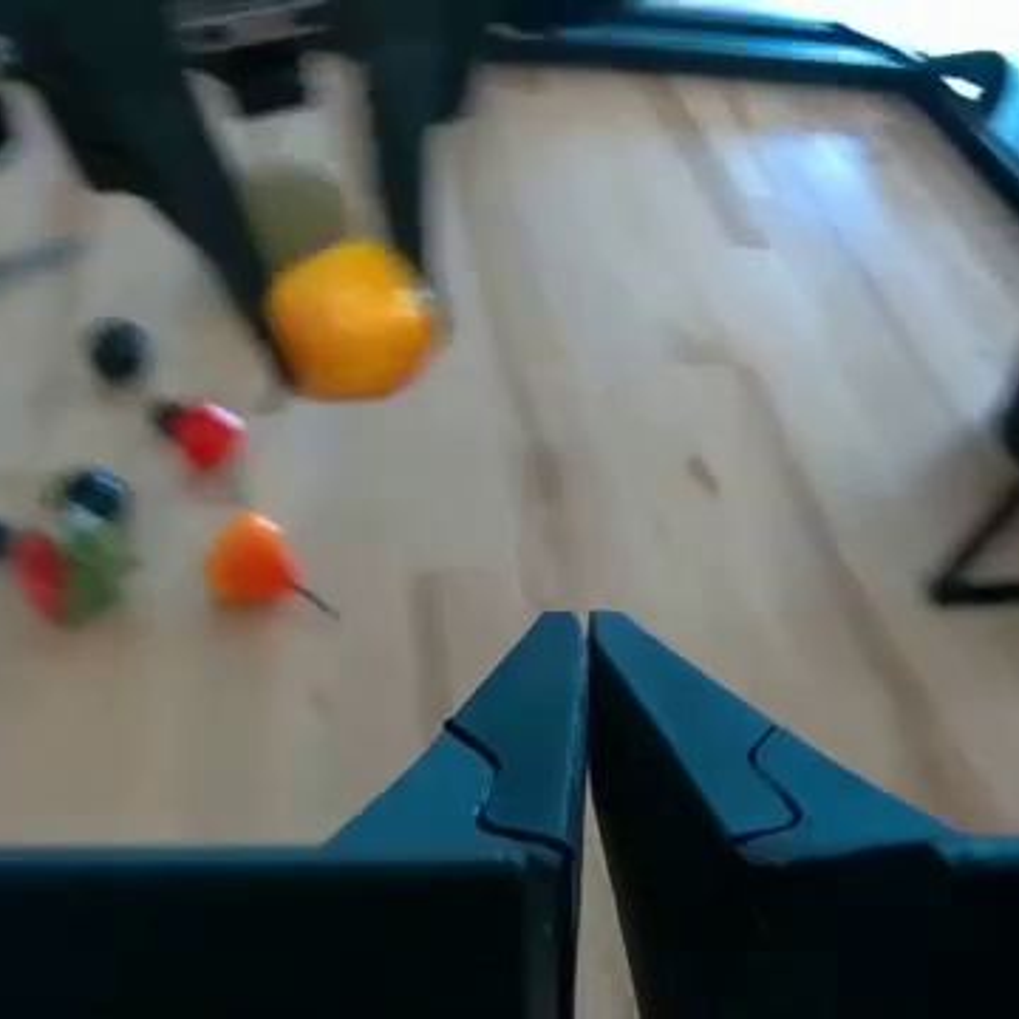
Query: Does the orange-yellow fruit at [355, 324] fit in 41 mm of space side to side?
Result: Yes
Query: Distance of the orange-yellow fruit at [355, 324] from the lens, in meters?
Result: Around 0.163 m
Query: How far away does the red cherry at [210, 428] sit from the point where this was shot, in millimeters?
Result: Around 341 mm
